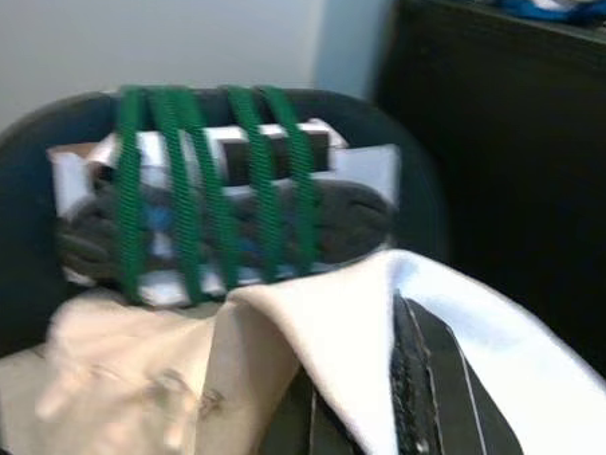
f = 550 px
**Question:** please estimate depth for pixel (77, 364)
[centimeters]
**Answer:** 38 centimeters

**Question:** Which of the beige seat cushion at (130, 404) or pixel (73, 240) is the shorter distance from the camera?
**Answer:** the beige seat cushion at (130, 404)

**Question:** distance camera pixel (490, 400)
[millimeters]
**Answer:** 74 millimeters

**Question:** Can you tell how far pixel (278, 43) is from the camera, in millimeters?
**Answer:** 555 millimeters

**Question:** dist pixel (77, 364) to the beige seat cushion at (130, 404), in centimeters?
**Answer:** 6 centimeters

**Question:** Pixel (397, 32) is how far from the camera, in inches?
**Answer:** 25 inches

